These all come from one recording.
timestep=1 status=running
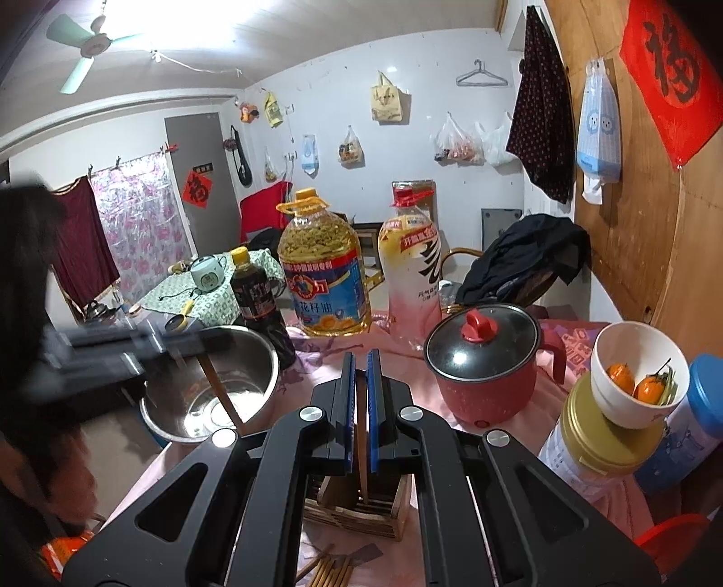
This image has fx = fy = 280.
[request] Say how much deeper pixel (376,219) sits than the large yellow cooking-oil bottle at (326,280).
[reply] ~82.1 inches
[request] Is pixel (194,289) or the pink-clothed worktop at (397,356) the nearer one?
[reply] The pink-clothed worktop at (397,356)
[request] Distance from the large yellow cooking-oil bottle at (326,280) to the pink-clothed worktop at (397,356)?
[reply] ~8.0 inches
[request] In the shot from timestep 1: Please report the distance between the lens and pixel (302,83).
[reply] ~83.4 inches
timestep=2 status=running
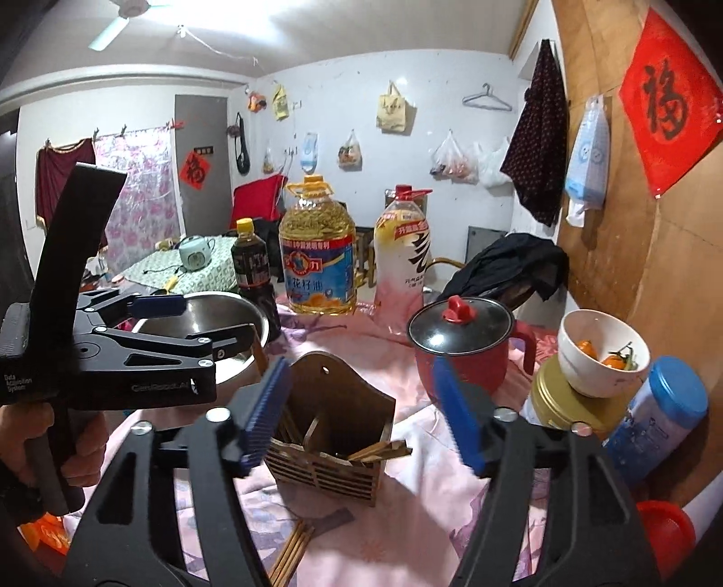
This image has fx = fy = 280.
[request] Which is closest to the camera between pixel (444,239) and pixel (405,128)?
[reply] Pixel (405,128)
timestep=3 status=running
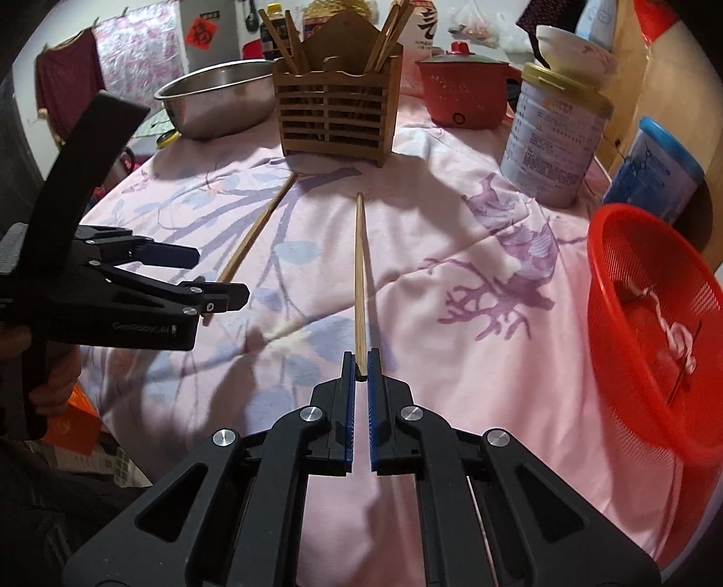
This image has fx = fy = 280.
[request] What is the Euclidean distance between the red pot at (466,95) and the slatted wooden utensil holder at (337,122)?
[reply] ~9.2 inches
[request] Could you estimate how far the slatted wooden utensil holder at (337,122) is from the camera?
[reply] ~11.2 inches
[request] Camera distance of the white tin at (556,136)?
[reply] ~9.0 inches
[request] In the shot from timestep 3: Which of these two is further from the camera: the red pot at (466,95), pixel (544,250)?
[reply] The red pot at (466,95)
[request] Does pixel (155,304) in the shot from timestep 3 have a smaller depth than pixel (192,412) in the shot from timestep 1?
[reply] Yes
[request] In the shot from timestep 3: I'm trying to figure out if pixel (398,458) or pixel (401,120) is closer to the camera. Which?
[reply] Pixel (398,458)
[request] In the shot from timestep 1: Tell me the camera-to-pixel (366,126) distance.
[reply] ~85.5 inches
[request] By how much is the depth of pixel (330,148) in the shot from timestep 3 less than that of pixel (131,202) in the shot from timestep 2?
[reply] 54.1 inches
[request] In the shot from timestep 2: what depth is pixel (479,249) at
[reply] ~92.0 inches
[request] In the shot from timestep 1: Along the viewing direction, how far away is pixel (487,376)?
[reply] ~11.7 inches
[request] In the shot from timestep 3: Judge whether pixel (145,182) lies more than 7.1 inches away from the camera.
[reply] Yes
